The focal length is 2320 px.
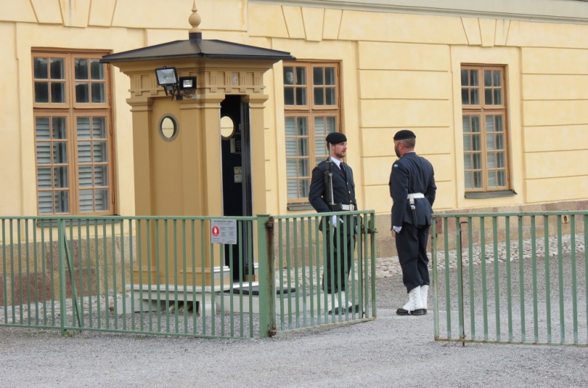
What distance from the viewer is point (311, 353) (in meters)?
15.7

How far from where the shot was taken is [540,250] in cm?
1548

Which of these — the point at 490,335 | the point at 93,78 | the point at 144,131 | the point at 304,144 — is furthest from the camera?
the point at 304,144

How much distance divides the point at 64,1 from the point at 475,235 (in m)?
10.7

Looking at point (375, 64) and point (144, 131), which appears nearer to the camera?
point (144, 131)

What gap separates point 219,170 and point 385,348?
16.7 feet

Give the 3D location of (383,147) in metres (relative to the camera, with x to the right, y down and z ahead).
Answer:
(1.26, -0.66, 32.56)

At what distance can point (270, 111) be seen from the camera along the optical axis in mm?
30297

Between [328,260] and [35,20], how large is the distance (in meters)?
8.58

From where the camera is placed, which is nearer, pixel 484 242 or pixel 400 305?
pixel 484 242

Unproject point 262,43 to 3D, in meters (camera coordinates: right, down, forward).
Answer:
(-0.40, -1.94, 29.91)

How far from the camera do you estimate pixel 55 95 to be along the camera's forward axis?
26344 mm

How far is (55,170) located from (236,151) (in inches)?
203

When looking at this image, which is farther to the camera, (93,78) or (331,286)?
(93,78)

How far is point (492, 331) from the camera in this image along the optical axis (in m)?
16.8

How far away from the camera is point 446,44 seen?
34.3m

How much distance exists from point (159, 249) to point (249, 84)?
3.53 meters

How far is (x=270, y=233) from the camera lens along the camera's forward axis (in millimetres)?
17141

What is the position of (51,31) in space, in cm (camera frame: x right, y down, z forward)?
(-272, -182, 2592)

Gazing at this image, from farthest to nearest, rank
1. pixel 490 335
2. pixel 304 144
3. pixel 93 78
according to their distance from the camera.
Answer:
1. pixel 304 144
2. pixel 93 78
3. pixel 490 335

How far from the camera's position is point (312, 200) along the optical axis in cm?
2070

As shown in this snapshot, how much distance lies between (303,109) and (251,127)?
1001 centimetres

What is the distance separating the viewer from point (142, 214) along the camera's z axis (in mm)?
21203
